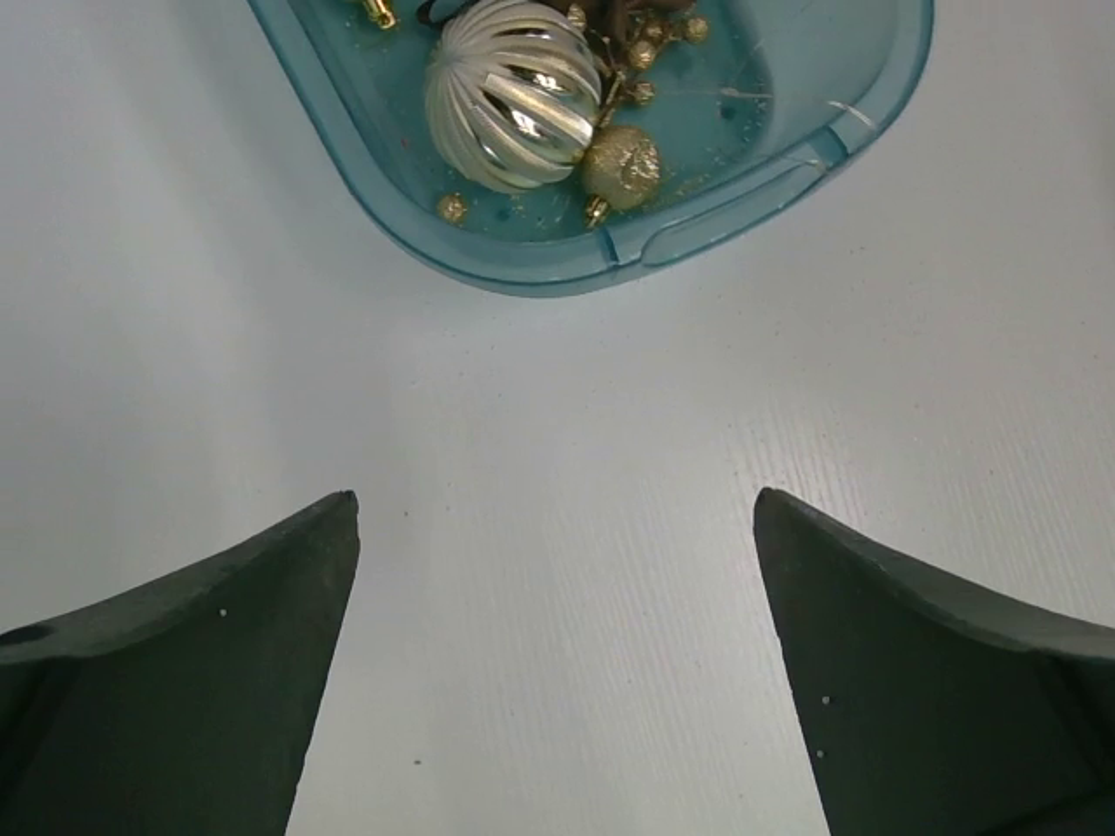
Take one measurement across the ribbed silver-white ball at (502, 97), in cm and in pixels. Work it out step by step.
Actual span ≈ 7.3 cm
Opposite edges: (425, 97), (600, 97)
Apparent span = 600 - 425 = 175 px
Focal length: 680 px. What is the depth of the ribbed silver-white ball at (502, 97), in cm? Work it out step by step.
Distance = focal length * actual span / apparent span = 680 * 7.3 / 175 = 28.4 cm
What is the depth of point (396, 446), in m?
0.315
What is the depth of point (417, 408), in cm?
31.7
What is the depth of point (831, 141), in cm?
25.8
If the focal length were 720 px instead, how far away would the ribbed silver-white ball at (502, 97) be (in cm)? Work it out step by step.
Distance = focal length * actual span / apparent span = 720 * 7.3 / 175 = 30.0 cm
